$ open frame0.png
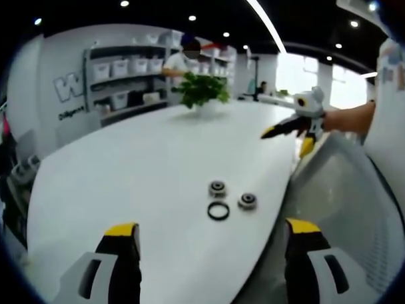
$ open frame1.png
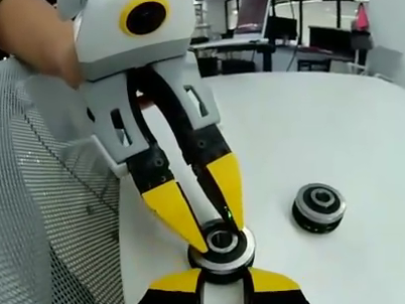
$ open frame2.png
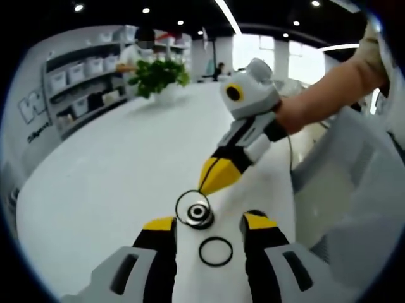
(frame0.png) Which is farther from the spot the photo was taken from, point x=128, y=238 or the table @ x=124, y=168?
the table @ x=124, y=168
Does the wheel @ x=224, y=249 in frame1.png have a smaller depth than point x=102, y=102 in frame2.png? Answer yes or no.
yes
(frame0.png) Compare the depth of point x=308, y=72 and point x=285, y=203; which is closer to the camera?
point x=285, y=203
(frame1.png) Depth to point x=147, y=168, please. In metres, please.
0.114 meters
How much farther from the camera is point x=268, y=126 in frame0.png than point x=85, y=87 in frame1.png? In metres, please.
0.659 meters
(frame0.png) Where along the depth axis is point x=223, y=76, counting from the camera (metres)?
3.685 meters
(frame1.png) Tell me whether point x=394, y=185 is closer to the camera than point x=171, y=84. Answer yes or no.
no
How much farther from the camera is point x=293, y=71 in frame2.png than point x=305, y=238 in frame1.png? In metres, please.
3.298 meters
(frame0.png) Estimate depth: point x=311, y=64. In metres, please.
3.089 meters
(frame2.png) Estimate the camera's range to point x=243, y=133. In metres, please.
0.190 meters
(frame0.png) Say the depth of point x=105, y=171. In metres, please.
0.397 meters
